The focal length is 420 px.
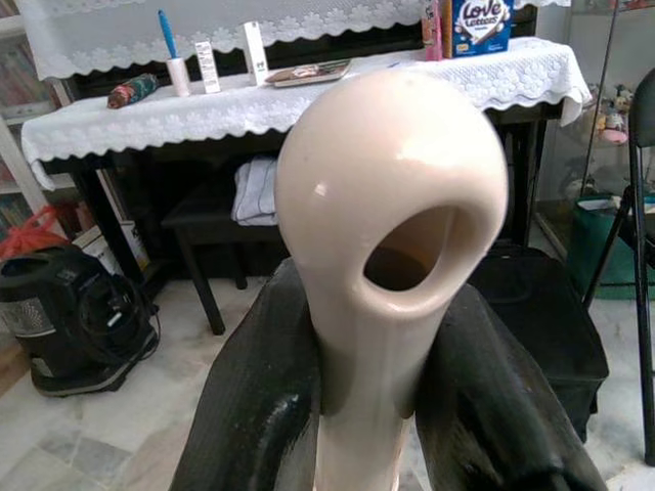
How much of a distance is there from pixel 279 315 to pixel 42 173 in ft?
4.46

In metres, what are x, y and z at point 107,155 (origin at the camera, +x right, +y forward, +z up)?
(-0.602, 1.122, 0.234)

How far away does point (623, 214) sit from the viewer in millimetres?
891

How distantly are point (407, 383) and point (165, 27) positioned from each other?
1.22 metres

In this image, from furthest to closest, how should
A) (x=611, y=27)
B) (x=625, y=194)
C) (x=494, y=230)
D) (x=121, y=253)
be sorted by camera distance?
(x=121, y=253), (x=611, y=27), (x=625, y=194), (x=494, y=230)

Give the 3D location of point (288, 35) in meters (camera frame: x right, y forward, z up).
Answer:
(-0.122, 1.165, 0.581)

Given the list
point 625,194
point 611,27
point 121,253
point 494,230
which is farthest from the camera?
point 121,253

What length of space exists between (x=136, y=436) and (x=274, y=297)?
118.2 cm

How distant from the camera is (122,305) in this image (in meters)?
1.18

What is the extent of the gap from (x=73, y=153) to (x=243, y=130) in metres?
0.49

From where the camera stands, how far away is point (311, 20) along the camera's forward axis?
3.745 ft

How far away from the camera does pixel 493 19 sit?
3.079ft

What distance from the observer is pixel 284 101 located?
3.268 ft

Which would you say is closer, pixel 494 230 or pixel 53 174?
pixel 494 230

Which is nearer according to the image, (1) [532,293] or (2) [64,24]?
(1) [532,293]

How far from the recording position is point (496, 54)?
95.0cm

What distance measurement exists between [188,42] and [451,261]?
1355 mm

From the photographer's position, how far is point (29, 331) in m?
1.10

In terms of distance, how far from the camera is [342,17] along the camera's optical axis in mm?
1130

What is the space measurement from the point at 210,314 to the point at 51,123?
0.68 m

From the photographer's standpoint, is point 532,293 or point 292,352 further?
point 532,293

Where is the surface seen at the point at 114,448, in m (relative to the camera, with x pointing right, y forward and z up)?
(-0.534, 1.021, -0.506)

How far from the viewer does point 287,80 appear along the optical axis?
0.98m
